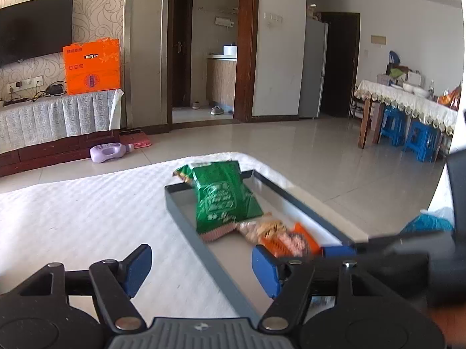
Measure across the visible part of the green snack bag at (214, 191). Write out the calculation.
True size ≈ 10.3 cm
Opposite edges: (200, 163), (233, 229)
Apparent size = sqrt((233 - 200)^2 + (229 - 163)^2) = 74 px
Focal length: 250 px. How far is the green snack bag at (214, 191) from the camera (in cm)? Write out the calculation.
Distance from the camera = focal length * true size / apparent size = 250 * 10.3 / 74 = 34.8 cm
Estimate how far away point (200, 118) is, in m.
2.87
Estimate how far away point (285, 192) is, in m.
0.37
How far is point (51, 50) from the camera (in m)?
1.51
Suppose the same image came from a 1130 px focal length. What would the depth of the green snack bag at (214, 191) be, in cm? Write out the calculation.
Distance from the camera = focal length * true size / apparent size = 1130 * 10.3 / 74 = 157.3 cm
